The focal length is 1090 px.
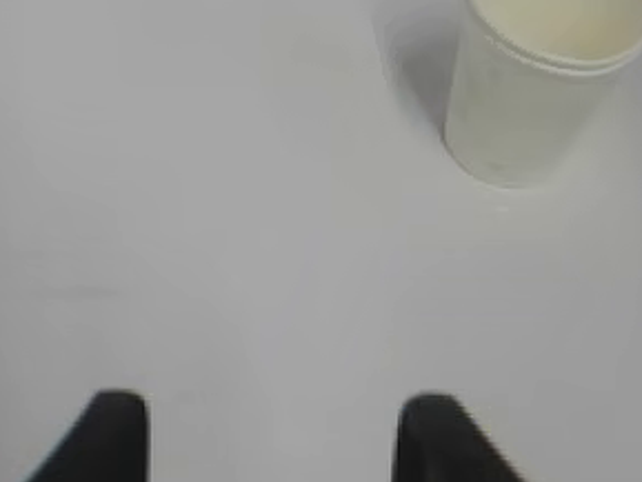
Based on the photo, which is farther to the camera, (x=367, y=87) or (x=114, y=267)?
(x=367, y=87)

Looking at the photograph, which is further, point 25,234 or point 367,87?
point 367,87

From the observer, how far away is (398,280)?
1.365 feet

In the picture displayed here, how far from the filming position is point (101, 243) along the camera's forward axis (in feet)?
1.348

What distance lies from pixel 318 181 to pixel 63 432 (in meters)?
0.144

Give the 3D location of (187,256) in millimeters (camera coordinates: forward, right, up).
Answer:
(412, -50, -6)

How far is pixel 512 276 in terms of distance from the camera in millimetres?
423

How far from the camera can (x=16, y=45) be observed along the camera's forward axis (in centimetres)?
46.8

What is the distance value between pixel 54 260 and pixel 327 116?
0.132 meters

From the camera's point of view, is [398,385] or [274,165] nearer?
[398,385]

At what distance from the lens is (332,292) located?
0.409 metres

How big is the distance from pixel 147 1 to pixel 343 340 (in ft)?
0.640

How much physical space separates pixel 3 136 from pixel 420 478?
1.192 ft

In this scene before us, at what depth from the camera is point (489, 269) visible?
423mm

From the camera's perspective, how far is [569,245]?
1.428 feet

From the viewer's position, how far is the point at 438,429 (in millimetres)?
111

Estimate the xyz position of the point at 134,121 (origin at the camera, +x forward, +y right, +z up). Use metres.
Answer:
(0.449, -0.078, 0.050)

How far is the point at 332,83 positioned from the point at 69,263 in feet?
0.472

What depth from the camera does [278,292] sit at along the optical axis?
40.7cm

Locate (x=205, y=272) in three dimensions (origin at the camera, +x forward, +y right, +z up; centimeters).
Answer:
(40.8, -4.3, -1.2)

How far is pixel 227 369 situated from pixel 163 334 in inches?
1.06
